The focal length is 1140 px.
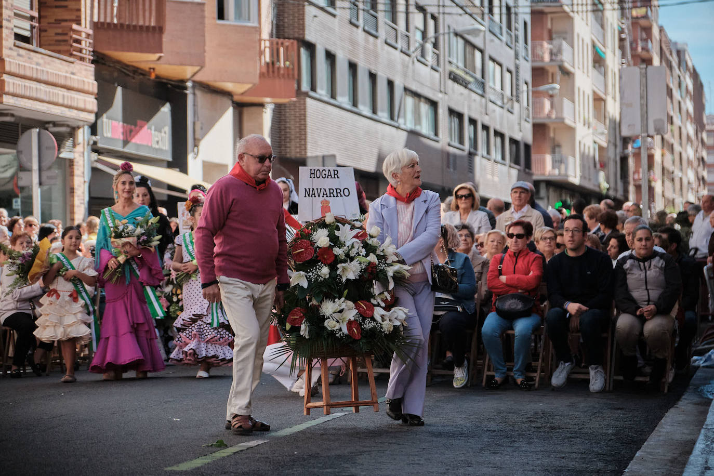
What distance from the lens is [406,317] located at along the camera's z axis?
8.52 metres

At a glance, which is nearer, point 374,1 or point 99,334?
point 99,334

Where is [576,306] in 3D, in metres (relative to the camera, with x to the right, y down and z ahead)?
(2.21, 0.69, 11.49)

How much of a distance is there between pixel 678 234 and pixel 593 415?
220 inches

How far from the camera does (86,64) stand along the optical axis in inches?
898

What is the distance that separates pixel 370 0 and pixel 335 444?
1251 inches

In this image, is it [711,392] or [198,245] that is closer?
[198,245]

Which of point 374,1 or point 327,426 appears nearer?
point 327,426

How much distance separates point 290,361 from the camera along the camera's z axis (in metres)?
10.3

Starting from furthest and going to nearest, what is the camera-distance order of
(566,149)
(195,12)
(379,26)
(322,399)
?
(566,149), (379,26), (195,12), (322,399)

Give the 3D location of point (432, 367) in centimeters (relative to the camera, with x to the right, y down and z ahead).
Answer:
(80, 137, 1205)

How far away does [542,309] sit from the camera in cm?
1218

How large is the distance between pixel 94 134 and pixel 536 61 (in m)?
44.6

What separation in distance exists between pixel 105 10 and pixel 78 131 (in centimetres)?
286

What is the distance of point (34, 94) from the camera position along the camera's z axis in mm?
21234

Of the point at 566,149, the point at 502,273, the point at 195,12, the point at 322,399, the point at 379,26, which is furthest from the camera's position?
the point at 566,149

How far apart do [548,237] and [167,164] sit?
1589cm

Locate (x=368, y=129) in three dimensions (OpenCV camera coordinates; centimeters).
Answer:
(36, -353, 3703)

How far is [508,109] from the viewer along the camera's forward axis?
5784 centimetres

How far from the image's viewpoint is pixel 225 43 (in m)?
27.7

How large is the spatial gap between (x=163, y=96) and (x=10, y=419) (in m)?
18.5

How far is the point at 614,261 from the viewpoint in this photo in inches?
537

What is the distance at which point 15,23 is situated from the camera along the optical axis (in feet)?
71.8
